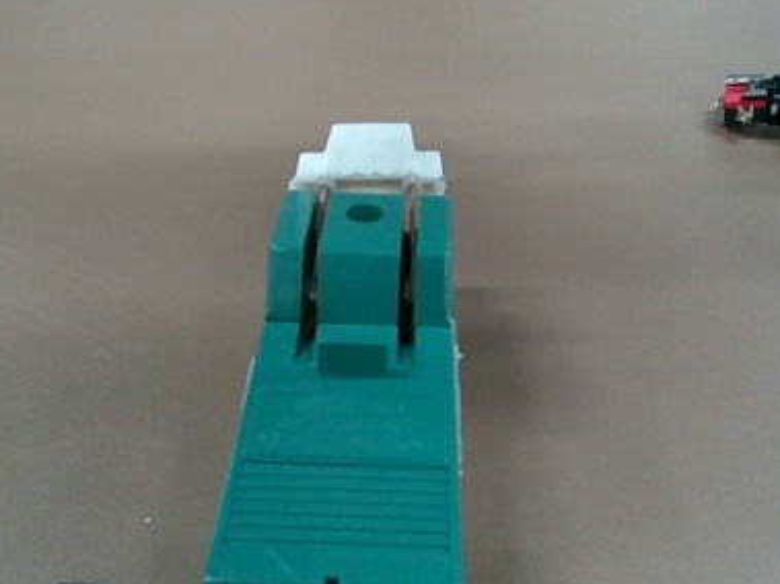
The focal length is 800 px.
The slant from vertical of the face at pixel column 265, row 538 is 88°.
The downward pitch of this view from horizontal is 35°.
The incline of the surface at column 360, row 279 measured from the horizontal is 68°.
